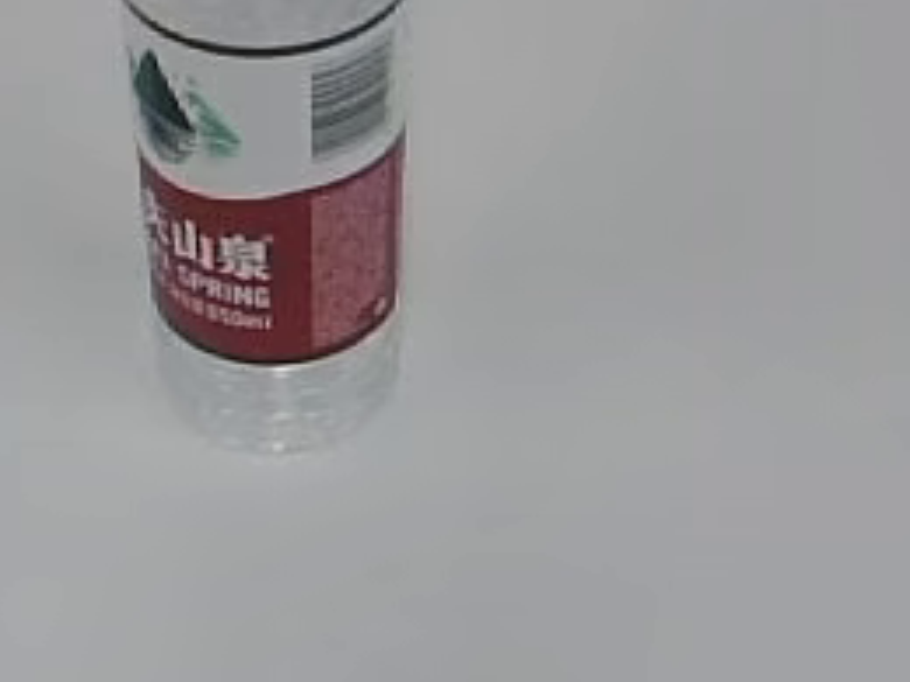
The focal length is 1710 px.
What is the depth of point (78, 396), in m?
0.454
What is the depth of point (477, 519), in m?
0.424
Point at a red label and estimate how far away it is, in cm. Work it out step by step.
Pixel: (281, 281)
Edges: (152, 267), (396, 250)
Size in the image = sqrt((396 - 152)^2 + (267 - 250)^2) = 245 px
Real size: about 5.7 cm
Depth = focal length * real size / size in the image = 1710 * 5.7 / 245 = 39.8 cm
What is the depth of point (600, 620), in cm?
40.4
